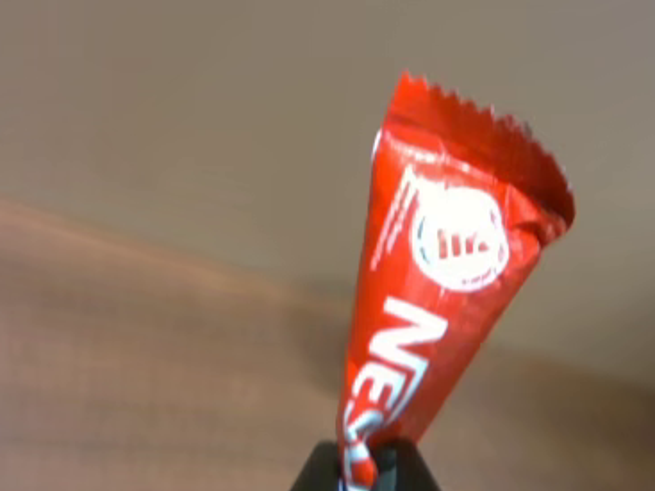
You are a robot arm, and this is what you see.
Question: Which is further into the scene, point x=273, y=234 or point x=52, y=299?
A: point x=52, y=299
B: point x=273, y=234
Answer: B

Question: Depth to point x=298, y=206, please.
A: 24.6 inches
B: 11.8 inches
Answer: A

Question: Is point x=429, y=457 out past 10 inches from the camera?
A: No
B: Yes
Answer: B

